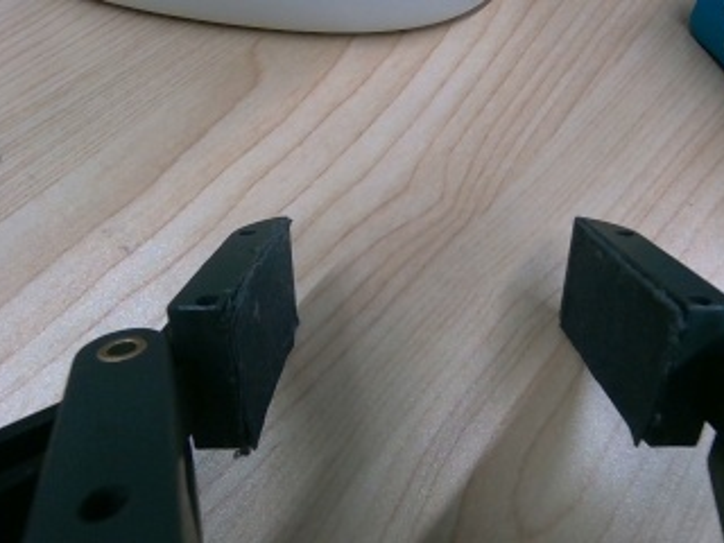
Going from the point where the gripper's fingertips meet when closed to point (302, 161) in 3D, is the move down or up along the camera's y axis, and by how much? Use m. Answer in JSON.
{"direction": "up", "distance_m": 0.030}

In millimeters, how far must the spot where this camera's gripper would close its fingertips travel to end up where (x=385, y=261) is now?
14

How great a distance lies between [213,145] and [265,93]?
0.021 meters

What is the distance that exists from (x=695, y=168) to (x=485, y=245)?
0.061 metres

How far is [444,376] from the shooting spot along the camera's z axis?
0.102 m

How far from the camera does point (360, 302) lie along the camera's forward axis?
4.34 inches

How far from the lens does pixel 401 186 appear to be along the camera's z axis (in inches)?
4.83

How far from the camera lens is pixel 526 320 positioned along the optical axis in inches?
4.17

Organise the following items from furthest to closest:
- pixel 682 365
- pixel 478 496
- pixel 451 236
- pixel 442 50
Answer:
pixel 442 50 → pixel 451 236 → pixel 478 496 → pixel 682 365

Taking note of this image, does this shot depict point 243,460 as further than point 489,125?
No

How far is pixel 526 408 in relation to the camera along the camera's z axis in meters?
0.098

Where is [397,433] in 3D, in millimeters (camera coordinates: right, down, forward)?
(7, 32, 97)

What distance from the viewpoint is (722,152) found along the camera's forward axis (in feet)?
0.400

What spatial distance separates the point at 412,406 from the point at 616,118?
0.096 m

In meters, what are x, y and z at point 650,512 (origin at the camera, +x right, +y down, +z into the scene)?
(0.054, 0.045, 0.088)

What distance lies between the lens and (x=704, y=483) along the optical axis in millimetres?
89

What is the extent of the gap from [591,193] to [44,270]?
0.132 meters

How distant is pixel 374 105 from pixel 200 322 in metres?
0.088

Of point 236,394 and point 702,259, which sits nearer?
point 236,394

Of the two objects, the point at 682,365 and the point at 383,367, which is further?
the point at 383,367

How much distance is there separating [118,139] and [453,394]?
10.8 centimetres

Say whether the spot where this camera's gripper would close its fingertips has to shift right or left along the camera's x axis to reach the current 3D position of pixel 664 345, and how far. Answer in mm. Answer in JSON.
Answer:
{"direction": "right", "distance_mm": 23}

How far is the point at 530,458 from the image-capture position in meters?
0.093

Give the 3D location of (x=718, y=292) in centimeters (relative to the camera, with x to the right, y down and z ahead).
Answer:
(4.8, 0.3, 6.2)

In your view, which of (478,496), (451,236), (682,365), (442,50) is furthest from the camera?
(442,50)

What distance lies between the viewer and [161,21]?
0.153 m

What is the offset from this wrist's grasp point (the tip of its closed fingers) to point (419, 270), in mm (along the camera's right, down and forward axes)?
(-5, -2, 2)
